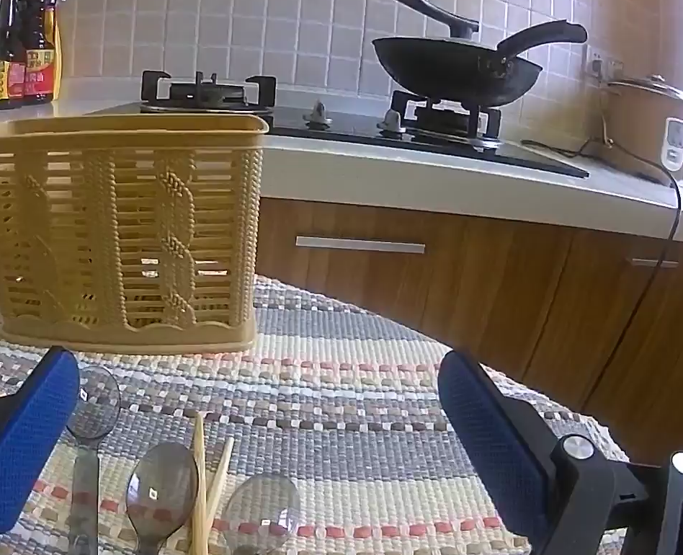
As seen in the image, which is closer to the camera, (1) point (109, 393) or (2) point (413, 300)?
(1) point (109, 393)

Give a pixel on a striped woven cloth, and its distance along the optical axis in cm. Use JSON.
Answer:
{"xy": [372, 457], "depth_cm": 22.0}

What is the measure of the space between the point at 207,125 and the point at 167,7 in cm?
76.0

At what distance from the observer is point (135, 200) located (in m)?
0.219

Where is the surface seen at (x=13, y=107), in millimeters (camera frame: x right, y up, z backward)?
(-597, 307, -609)

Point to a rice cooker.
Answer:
[650, 125]

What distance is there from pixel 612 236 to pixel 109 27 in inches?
41.10

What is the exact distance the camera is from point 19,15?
0.576 m

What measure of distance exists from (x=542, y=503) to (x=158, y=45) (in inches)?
40.21

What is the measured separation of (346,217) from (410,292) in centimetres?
12.7

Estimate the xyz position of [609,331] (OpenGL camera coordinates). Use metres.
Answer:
(0.436, -0.096, -0.620)

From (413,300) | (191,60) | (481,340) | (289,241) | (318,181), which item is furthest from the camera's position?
(191,60)

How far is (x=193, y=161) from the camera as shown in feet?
0.717

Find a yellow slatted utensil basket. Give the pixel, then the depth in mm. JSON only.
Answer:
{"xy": [120, 226], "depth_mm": 224}

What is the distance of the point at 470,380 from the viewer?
0.101 meters

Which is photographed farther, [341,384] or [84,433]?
[341,384]

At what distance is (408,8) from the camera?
2.880 feet

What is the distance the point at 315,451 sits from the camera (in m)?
0.220

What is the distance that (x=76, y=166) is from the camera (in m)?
0.200

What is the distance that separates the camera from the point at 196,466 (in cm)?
18.6

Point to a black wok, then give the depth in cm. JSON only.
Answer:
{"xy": [459, 60], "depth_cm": 59.1}
